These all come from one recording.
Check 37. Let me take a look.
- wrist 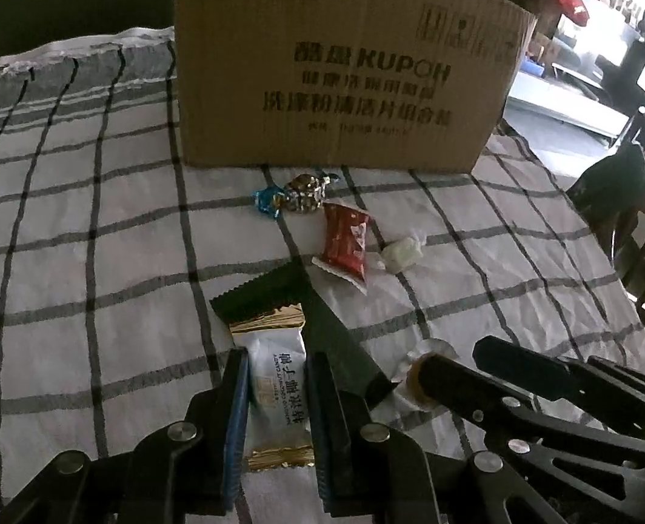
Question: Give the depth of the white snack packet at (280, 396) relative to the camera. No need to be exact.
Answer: Looks like 11 cm.

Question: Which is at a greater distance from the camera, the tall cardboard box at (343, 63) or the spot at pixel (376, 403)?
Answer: The farther one is the tall cardboard box at (343, 63).

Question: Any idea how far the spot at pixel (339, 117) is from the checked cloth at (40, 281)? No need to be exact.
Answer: Roughly 21 cm in a straight line.

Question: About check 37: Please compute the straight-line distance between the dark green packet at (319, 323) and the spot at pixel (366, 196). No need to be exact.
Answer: Around 11 cm.

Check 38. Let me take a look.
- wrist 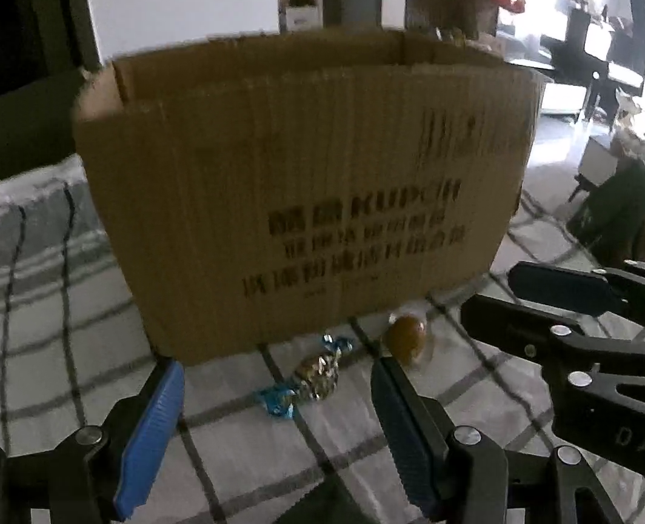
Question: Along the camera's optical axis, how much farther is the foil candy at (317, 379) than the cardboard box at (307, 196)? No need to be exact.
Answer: The foil candy at (317, 379) sits 4 cm further back.

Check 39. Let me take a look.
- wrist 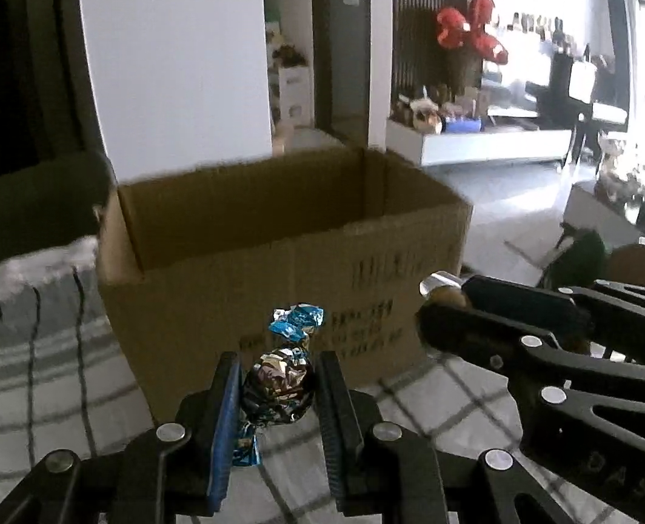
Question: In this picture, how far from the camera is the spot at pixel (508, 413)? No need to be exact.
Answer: Roughly 27 cm from the viewpoint.

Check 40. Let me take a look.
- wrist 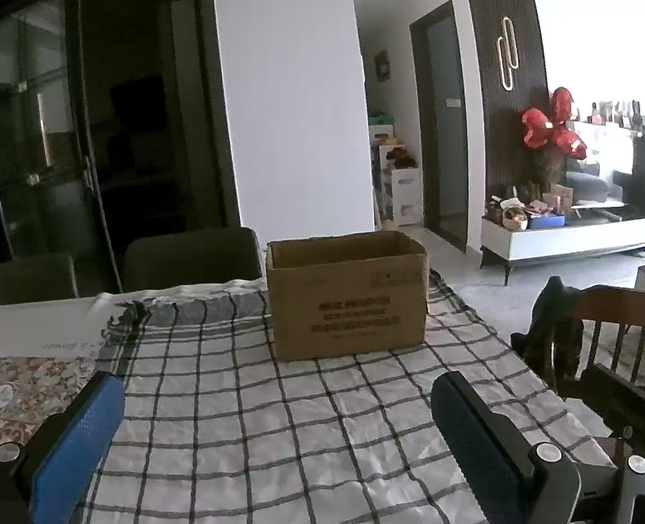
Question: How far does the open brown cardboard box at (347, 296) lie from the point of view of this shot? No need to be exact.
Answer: That's 52 cm.

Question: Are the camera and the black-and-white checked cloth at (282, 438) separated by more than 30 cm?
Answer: yep

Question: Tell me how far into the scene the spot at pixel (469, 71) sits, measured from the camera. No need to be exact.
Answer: I'd estimate 233 cm.

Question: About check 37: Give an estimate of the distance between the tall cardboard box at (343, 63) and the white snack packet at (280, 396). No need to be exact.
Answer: 18 cm or so.

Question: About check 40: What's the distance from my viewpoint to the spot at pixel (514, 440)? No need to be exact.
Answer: Roughly 7 cm from the viewpoint.

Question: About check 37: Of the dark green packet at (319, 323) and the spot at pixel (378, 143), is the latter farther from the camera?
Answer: yep

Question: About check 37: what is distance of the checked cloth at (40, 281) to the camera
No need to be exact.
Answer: Maybe 17 cm.

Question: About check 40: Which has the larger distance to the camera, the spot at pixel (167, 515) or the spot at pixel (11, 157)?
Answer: The spot at pixel (11, 157) is further away.

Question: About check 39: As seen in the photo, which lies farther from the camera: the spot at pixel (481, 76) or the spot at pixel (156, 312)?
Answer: That would be the spot at pixel (481, 76).

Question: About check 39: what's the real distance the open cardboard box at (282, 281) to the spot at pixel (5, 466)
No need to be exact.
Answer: Around 28 cm, point to point.

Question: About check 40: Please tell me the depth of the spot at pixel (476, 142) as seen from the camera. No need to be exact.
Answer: Roughly 250 cm from the viewpoint.

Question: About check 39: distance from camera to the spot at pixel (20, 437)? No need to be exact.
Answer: 21 cm from the camera.

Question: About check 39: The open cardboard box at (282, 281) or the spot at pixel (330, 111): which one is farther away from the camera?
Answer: It would be the spot at pixel (330, 111).

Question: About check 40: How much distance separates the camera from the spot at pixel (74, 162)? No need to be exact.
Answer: 145 cm or so.

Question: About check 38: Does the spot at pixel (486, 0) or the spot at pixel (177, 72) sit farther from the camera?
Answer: The spot at pixel (486, 0) is the farther one.

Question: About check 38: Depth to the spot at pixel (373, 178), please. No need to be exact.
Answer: It's 16 cm away.

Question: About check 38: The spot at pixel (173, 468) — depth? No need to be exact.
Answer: About 16 cm.

